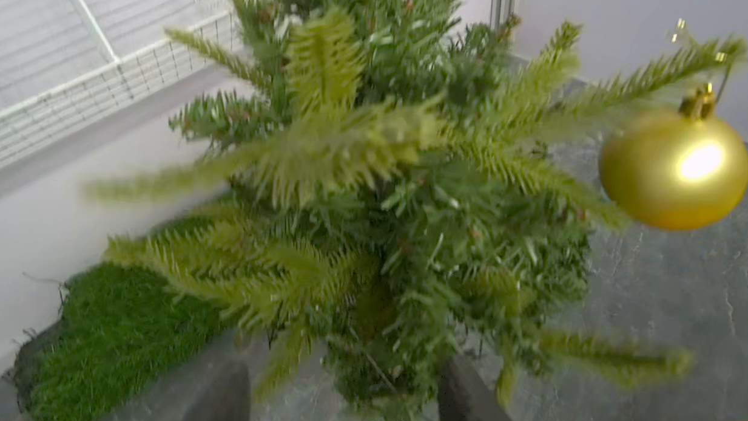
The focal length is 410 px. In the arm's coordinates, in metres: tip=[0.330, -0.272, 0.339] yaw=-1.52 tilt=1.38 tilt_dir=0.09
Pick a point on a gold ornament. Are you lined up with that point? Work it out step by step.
Gold ornament: pixel (675, 161)
Where the gripper would land if it went straight down: below the picture
Error right in the picture ≈ 0.151 m
Error up in the picture ≈ 0.102 m
Picture right, in the arm's axes = (cos(yaw), sin(yaw)) = (cos(-1.52), sin(-1.52)) = (0.051, -0.999)
Picture up, in the arm's axes = (-sin(yaw), cos(yaw)) = (0.999, 0.051)
Move = error right × picture right + error up × picture up = 0.151 × (0.051, -0.999) + 0.102 × (0.999, 0.051) = (0.110, -0.146) m
New position = tip + move = (0.330, -0.272) + (0.110, -0.146) = (0.440, -0.418) m
Length of the move = √(0.110² + (-0.146)²) = 0.183 m
Lined up (within 0.02 m)? 0.183 ≥ 0.02, so no
